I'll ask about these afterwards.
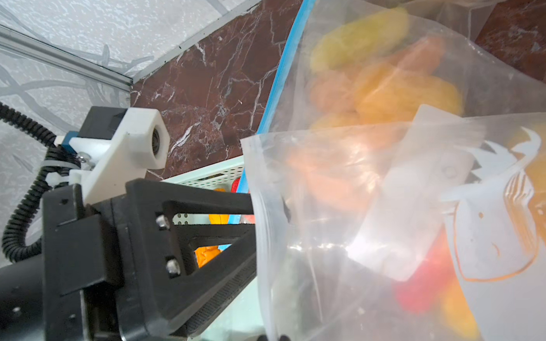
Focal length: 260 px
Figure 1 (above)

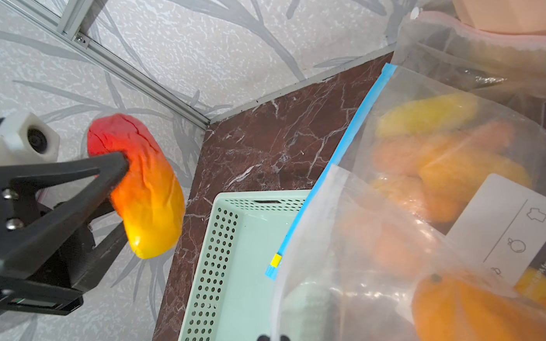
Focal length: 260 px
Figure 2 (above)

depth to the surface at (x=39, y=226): 13.6 cm
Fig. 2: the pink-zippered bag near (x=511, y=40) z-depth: 24.2 cm
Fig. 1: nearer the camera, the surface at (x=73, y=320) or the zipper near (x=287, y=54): the surface at (x=73, y=320)
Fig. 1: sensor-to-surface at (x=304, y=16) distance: 26.5 cm
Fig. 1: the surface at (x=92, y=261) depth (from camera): 10.0 cm
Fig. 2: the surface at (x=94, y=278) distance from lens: 17.7 cm
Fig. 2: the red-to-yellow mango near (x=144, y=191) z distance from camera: 15.2 cm
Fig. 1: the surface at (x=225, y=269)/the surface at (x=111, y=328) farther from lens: the surface at (x=225, y=269)
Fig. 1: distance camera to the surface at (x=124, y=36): 62.4 cm
